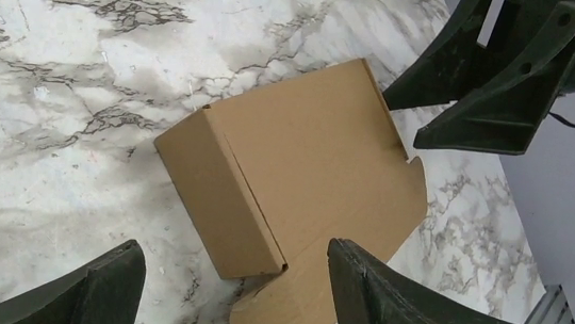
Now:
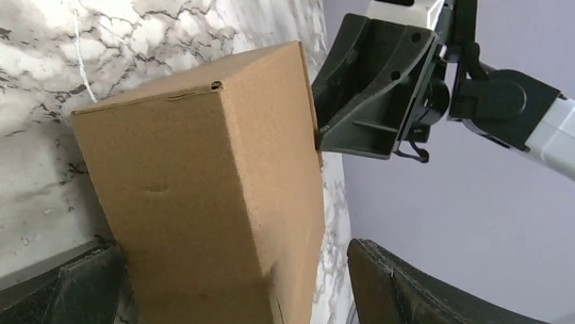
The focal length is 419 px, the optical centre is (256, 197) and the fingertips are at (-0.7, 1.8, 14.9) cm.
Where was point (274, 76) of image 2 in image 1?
[323, 91]
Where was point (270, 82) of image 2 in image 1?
[318, 97]
